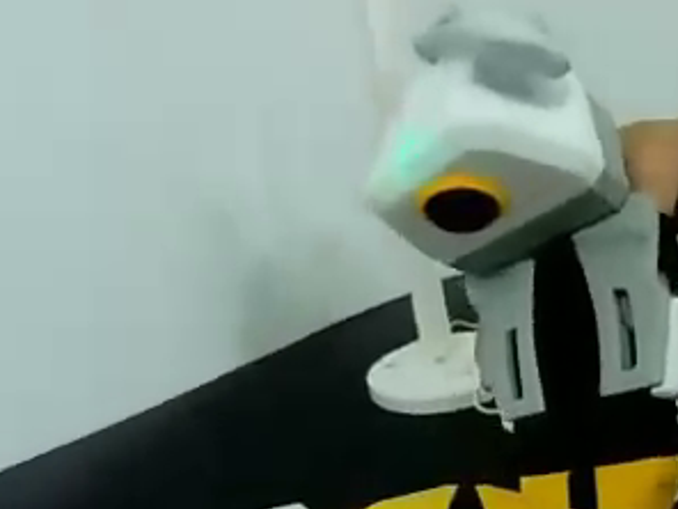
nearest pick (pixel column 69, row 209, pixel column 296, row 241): Pixel column 69, row 209.
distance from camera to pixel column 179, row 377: 54.9 centimetres.
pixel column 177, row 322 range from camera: 55.5 centimetres.
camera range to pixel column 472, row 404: 35.0 centimetres.
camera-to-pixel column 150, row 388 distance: 52.6 centimetres.
